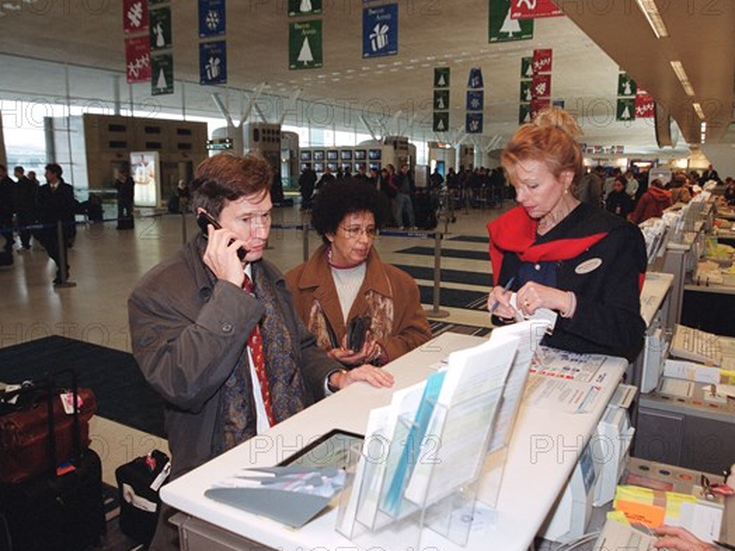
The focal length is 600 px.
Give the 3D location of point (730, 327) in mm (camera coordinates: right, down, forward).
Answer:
(3532, 506, 5724)

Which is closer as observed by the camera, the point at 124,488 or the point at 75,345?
the point at 124,488

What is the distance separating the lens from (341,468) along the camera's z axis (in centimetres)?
132

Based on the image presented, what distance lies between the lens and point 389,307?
3.12m

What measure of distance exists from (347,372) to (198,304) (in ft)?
1.98

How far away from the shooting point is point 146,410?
14.9 feet

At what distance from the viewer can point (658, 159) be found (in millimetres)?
50776

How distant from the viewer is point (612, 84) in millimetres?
21932

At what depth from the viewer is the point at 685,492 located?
6.66 ft

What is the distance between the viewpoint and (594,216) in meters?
2.22

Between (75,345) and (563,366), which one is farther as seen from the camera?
(75,345)

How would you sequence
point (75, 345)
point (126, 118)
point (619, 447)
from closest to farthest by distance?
1. point (619, 447)
2. point (75, 345)
3. point (126, 118)

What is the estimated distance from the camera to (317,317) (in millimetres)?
3045

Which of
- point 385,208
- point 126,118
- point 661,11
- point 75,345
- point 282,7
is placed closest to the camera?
point 385,208

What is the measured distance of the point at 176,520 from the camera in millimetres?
1287

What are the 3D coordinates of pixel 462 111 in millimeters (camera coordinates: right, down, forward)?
(5253, -9084, 33185)

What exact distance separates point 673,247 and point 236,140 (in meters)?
20.3

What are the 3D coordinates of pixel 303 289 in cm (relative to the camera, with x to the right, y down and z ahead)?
(-33, 7, 309)

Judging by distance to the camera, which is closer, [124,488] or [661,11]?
[124,488]

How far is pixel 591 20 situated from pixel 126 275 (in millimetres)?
7793

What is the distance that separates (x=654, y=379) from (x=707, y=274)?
3.69 metres

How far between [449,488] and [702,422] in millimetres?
2138

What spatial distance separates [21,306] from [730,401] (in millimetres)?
7785
